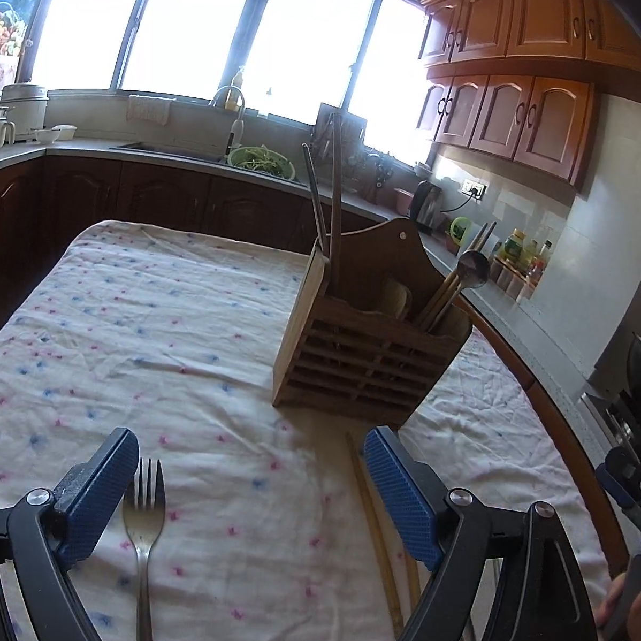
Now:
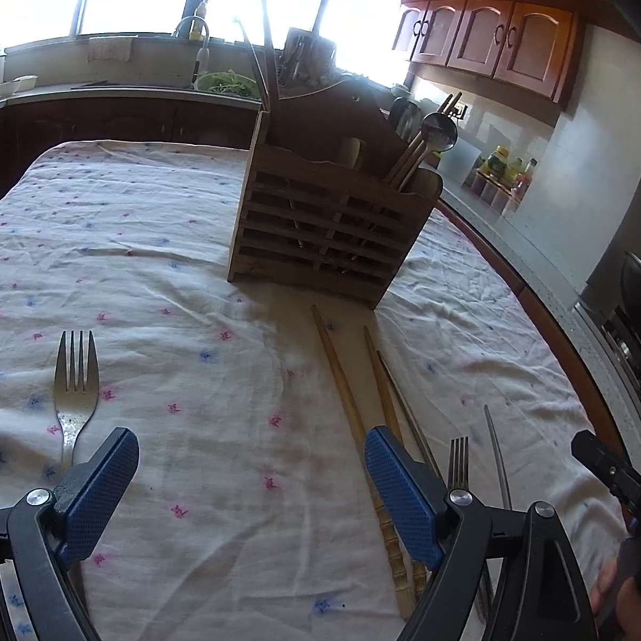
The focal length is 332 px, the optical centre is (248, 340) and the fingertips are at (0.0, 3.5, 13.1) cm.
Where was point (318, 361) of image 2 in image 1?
[349, 486]
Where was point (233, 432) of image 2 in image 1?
[281, 551]
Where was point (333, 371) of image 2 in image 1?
[361, 495]
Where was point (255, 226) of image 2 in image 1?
[305, 364]
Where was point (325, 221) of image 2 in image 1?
[366, 362]
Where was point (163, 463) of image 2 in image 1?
[224, 577]
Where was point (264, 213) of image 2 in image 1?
[314, 354]
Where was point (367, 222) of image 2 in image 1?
[403, 362]
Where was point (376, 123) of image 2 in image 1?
[419, 261]
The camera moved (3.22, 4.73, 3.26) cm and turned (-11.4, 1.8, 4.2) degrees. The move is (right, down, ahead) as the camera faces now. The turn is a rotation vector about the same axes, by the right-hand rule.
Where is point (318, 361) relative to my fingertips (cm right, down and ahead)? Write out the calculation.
Match in image 1: (349, 486)
Lens distortion: too large to triangulate
Depth ≈ 22.9 cm
Right of the camera = (x − centre x) × depth ÷ focal length = (318 − 248) × 22.9 ÷ 332 = 4.8 cm
Down from the camera = (y − centre y) × depth ÷ focal length = (361 − 340) × 22.9 ÷ 332 = 1.4 cm
From the fingertips = (right, down, depth) − fingertips = (4.8, 1.4, 22.9) − (0.0, 3.5, 13.1) = (4.8, -2.1, 9.8) cm
Is that point where the fingertips would close? no
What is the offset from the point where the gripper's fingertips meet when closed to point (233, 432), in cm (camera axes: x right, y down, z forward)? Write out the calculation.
Match in image 1: (281, 551)
Lens distortion: too large to triangulate
Depth ≈ 17.7 cm
Right of the camera = (x − centre x) × depth ÷ focal length = (233 − 248) × 17.7 ÷ 332 = -0.8 cm
Down from the camera = (y − centre y) × depth ÷ focal length = (432 − 340) × 17.7 ÷ 332 = 4.9 cm
From the fingertips = (right, down, depth) − fingertips = (-0.8, 4.9, 17.7) − (0.0, 3.5, 13.1) = (-0.8, 1.4, 4.6) cm
Is that point where the fingertips would close? no
